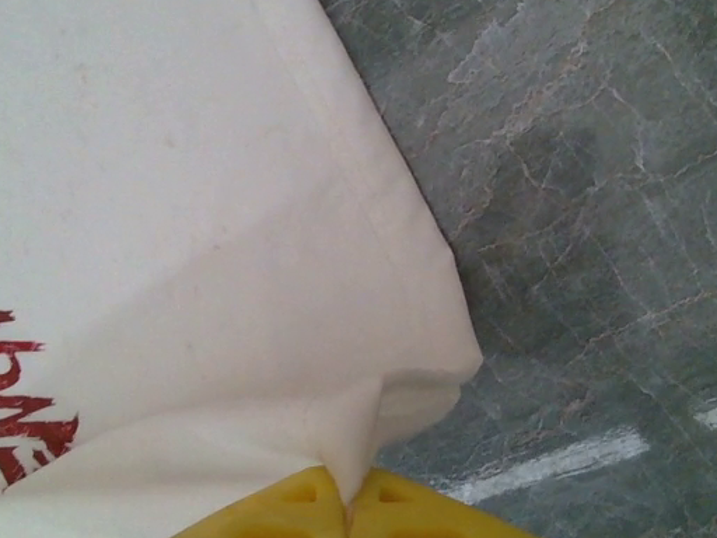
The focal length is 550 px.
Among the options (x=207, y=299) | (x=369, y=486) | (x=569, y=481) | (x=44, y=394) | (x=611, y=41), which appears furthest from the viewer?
(x=44, y=394)

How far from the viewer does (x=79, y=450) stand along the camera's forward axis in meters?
0.223

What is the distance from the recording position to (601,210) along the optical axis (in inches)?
6.16

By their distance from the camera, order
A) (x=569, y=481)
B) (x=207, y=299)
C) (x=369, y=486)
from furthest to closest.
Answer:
(x=207, y=299) > (x=569, y=481) > (x=369, y=486)

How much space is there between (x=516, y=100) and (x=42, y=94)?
6.78 inches

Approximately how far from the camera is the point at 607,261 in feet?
0.519

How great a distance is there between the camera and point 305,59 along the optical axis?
174mm

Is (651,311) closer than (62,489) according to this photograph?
Yes

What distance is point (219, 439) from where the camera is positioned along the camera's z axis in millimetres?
191

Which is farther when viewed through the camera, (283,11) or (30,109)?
(30,109)

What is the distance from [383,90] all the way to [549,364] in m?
0.098

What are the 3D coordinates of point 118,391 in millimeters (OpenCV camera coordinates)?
(-98, 50, 218)

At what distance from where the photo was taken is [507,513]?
179 millimetres

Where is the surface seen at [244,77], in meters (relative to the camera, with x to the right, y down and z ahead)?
(-0.037, -0.063, 0.181)

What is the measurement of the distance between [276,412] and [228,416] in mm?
20

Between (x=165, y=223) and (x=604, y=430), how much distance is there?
16.3cm

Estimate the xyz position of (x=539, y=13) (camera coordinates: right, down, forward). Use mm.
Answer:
(50, -70, 153)

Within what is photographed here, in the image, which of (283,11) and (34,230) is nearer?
(283,11)

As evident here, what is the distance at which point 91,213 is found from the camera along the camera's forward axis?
208 mm

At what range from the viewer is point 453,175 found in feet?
0.549

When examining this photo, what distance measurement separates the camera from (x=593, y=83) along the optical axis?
15.2 cm

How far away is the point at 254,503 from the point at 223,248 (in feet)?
0.424

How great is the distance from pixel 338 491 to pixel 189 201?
0.140 metres
